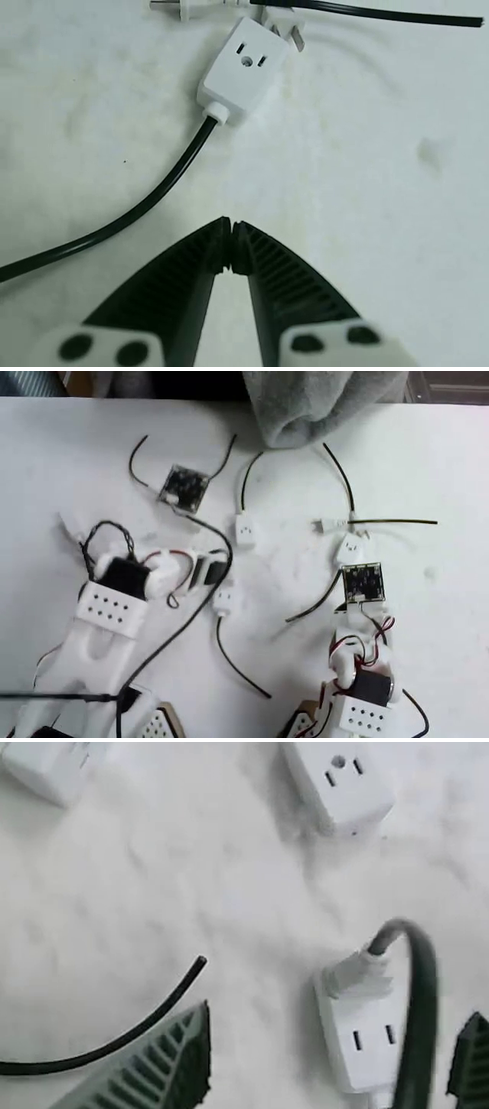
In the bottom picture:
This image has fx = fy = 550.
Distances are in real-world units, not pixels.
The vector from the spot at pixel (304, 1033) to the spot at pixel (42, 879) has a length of 12.1 cm.
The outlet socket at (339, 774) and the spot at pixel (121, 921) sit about 10.4 cm from each other.
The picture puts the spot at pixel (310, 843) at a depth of 22.0 cm.
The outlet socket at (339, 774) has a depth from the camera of 21.1 cm.
